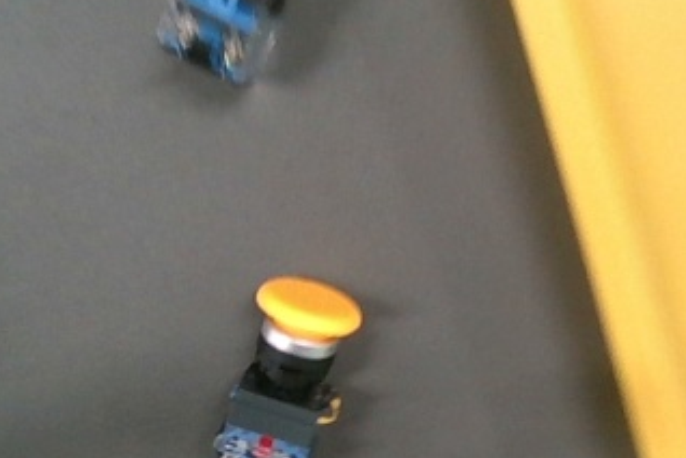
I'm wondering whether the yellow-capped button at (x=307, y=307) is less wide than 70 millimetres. Yes.
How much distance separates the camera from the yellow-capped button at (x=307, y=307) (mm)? Roughly 305 millimetres.
